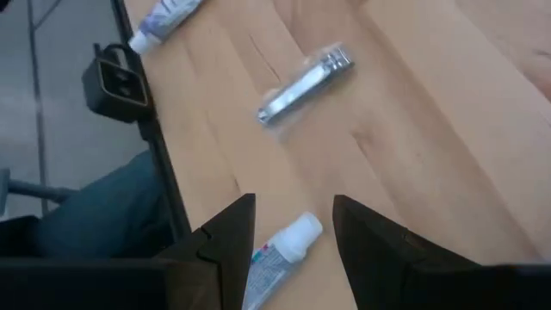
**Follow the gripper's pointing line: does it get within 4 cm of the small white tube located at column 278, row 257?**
Nope.

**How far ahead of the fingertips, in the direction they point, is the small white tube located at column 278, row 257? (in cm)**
About 5 cm.

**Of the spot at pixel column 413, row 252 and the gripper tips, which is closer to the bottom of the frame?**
The spot at pixel column 413, row 252.

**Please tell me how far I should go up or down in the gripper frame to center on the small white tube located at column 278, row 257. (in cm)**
Down by 7 cm.

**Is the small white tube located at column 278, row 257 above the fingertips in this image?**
Nope.

